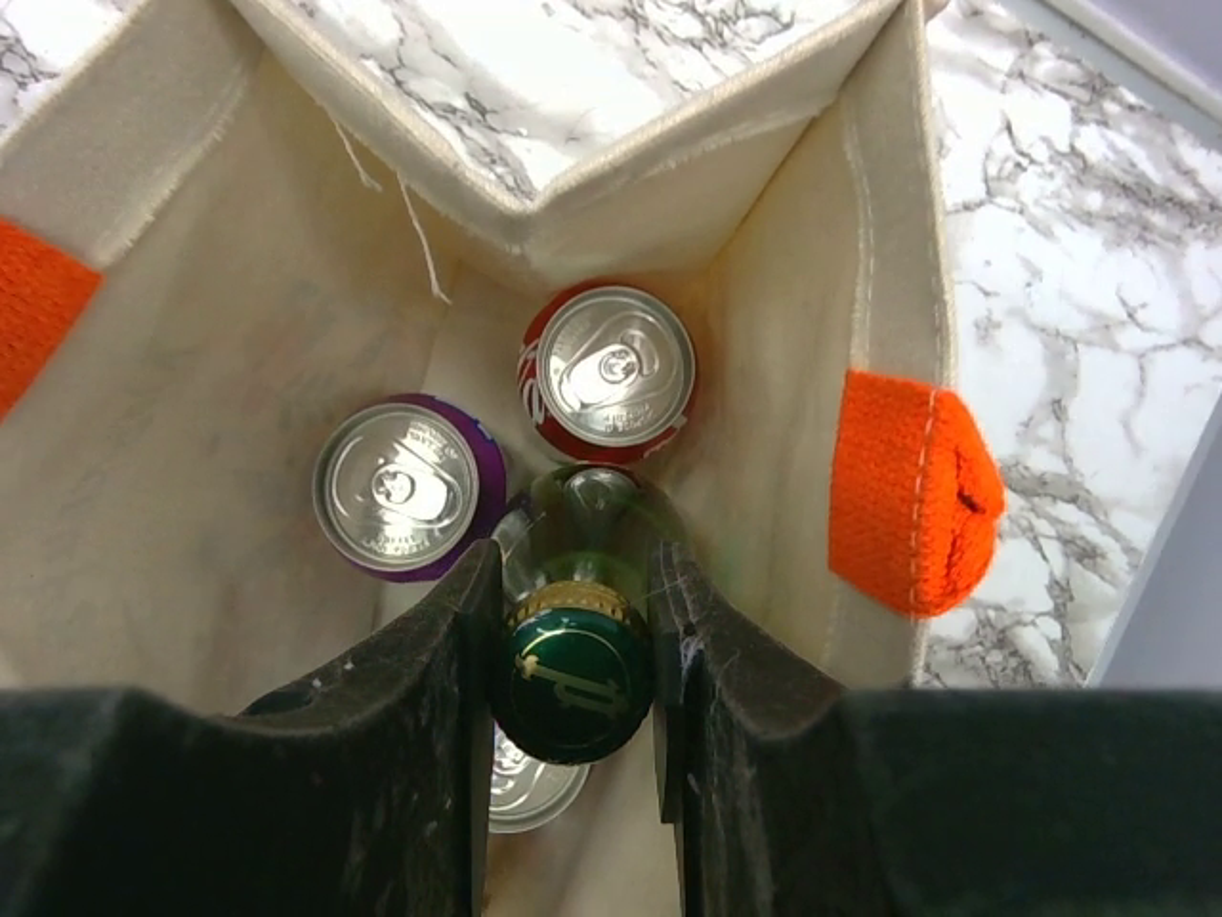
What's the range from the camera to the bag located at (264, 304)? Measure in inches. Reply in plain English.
It's roughly 7.9 in from the lens.

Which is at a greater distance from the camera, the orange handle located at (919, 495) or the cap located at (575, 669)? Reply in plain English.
My answer is the orange handle.

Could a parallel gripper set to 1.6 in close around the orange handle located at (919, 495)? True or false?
True

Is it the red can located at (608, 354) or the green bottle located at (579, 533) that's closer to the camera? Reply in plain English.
The green bottle, by the look of it.

